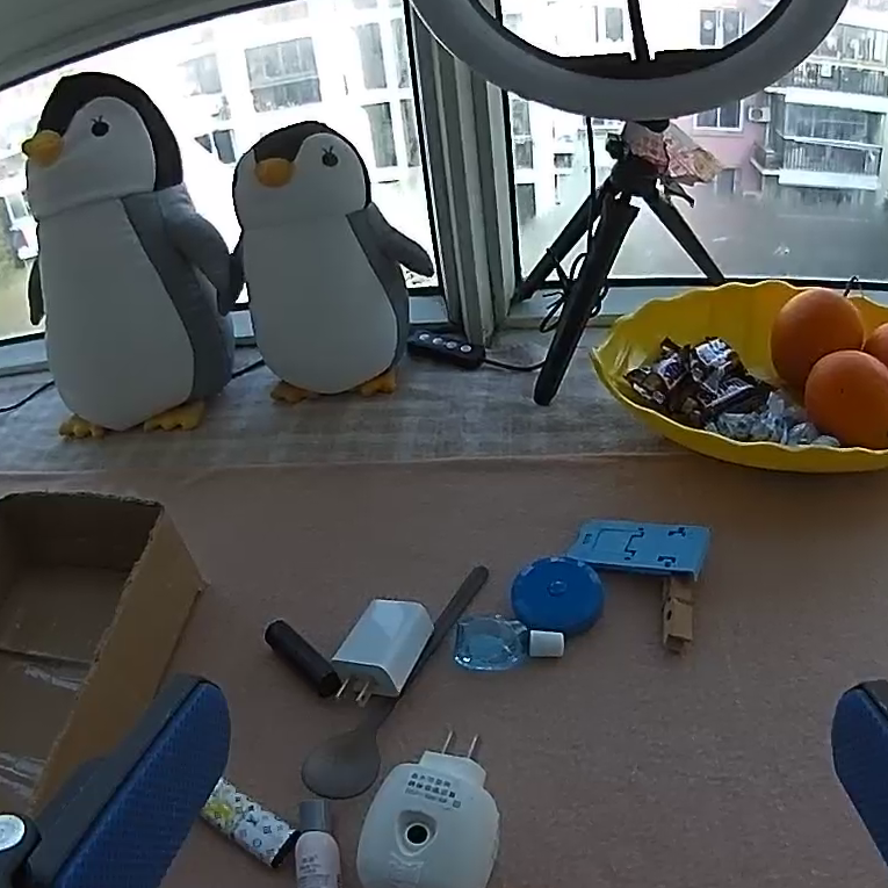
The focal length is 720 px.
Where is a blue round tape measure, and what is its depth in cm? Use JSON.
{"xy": [554, 592], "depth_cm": 38.4}
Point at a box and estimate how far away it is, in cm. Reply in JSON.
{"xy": [37, 640], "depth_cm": 37.5}
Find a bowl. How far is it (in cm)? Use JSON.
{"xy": [741, 309], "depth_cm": 55.4}
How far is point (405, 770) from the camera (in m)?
0.27
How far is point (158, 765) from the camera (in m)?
0.08
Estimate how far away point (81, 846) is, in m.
0.06
